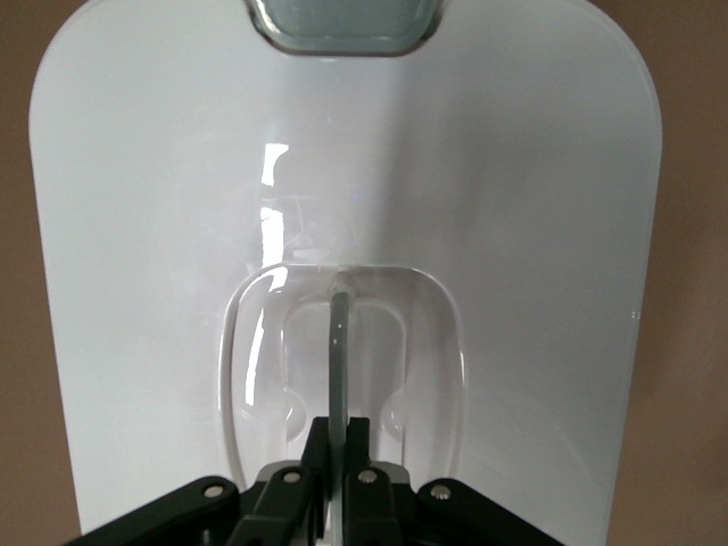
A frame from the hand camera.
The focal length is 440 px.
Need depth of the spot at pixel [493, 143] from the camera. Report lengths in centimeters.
20.2 centimeters
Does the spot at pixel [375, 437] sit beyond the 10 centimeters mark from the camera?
Yes
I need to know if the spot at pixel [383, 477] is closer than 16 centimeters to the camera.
Yes
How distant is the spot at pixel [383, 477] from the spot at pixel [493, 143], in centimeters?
15.2 centimeters
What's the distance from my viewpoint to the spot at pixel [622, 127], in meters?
0.202 meters
